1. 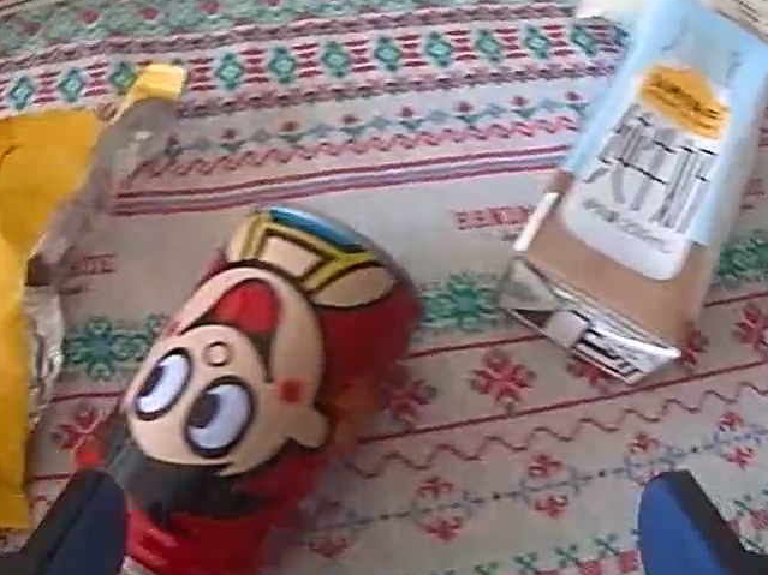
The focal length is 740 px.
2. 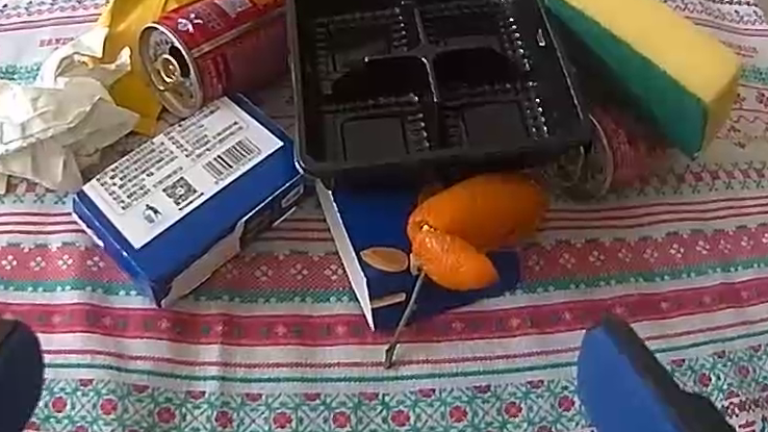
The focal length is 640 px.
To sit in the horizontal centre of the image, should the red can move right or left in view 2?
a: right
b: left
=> a: right
